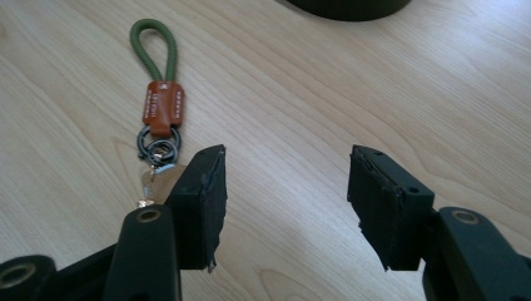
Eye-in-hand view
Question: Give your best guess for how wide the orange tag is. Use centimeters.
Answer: Maybe 2.5 cm.

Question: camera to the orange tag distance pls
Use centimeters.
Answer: It's 18.6 cm away.

